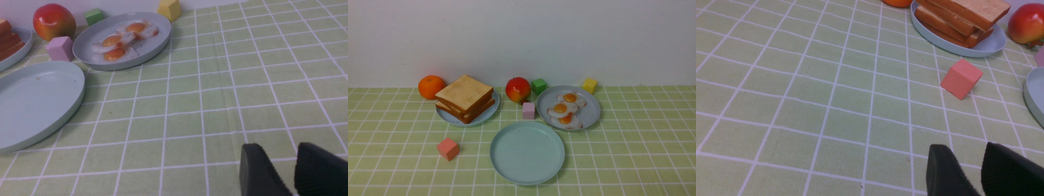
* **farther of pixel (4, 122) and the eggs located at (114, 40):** eggs located at (114, 40)
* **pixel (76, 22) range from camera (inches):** 22.5
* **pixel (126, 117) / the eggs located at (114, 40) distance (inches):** 7.4
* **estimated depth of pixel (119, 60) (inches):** 16.9
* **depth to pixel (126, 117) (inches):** 13.3
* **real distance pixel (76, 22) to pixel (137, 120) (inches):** 14.5
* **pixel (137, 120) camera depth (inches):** 13.0
